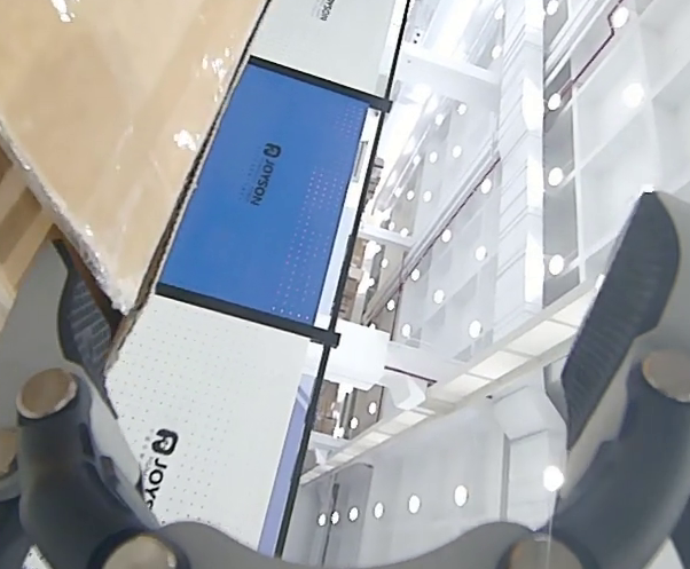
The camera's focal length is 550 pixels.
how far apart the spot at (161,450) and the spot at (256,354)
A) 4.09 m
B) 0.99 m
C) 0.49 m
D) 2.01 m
C)
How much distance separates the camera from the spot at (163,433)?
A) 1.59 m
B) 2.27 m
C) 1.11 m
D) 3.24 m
B)
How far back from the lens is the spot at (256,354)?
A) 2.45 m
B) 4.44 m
A)
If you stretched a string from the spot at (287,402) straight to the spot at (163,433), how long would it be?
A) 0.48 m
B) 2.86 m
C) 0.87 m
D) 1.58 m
A)
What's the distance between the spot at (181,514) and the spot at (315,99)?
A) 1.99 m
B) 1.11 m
A)
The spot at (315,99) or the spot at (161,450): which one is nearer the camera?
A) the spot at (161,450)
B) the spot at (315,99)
A)
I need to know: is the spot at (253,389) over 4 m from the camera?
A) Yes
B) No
B)
